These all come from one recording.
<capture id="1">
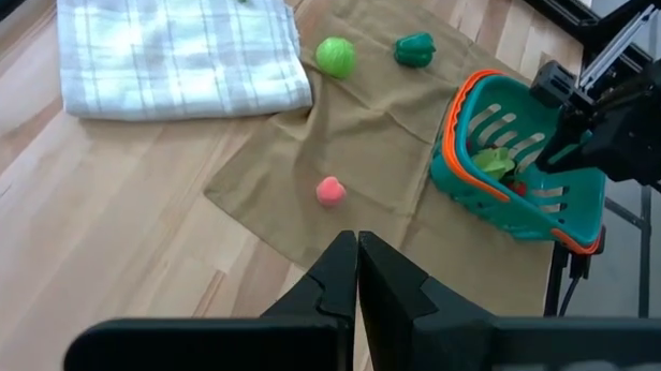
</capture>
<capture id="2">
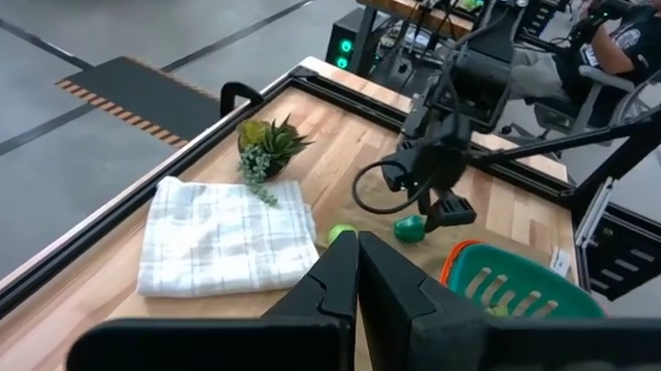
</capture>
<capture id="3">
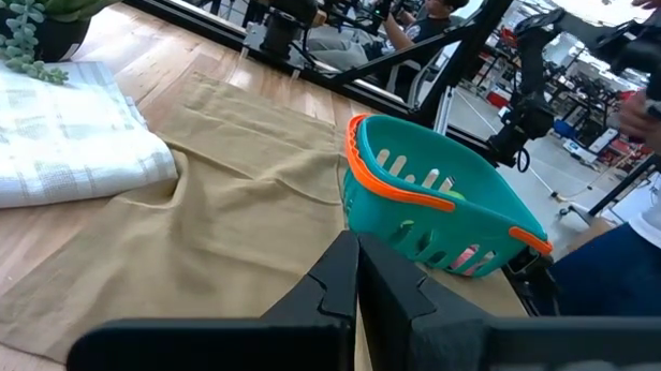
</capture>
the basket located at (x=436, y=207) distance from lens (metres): 0.31
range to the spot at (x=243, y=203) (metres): 0.34
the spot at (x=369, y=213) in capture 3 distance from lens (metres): 0.34
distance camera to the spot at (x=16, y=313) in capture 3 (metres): 0.19
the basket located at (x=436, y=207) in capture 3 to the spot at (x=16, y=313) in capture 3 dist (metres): 0.30
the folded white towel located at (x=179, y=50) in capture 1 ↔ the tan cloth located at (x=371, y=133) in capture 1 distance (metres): 0.25
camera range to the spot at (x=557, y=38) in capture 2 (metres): 1.72
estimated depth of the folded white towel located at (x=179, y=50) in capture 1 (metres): 0.38
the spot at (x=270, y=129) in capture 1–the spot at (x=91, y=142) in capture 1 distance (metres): 0.18
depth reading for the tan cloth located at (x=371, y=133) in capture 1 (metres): 0.46
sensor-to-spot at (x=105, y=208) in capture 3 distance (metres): 0.26
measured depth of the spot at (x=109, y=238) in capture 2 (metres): 0.50
